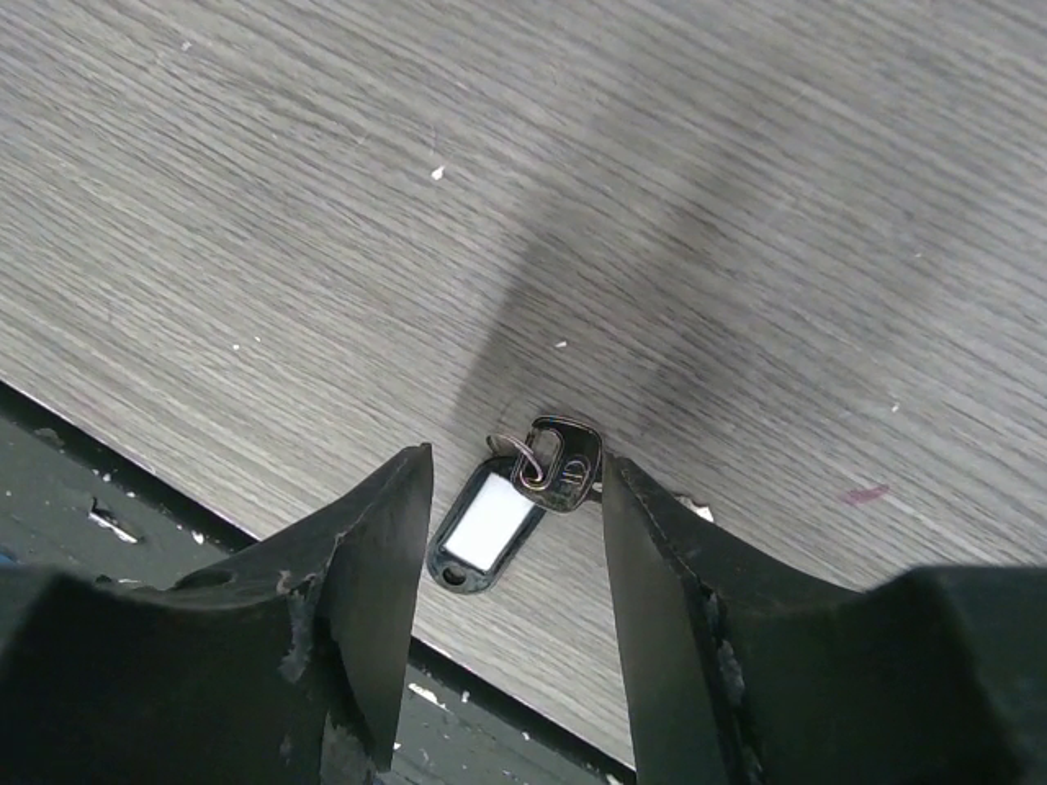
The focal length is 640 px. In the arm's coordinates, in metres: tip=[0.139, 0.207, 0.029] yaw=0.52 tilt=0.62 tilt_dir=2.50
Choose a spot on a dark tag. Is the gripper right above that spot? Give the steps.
Dark tag: at (483, 533)
Where the gripper would land: (529, 447)
Gap right in the picture ~ -0.014 m
Gap up in the picture ~ -0.028 m
Picture right, in the arm's axes = (cos(yaw), sin(yaw)) = (cos(0.52), sin(0.52)) = (0.868, 0.497)
Picture up, in the arm's axes = (-sin(yaw), cos(yaw)) = (-0.497, 0.868)
Move = gap right * picture right + gap up * picture up = -0.014 * (0.868, 0.497) + (-0.028) * (-0.497, 0.868) = (0.002, -0.031) m
New position = tip + move = (0.139, 0.207) + (0.002, -0.031) = (0.141, 0.176) m
Distance to move = sqrt(0.002**2 + (-0.031)**2) = 0.031 m
Lined up (within 0.02 m)? 0.031 >= 0.02, so no
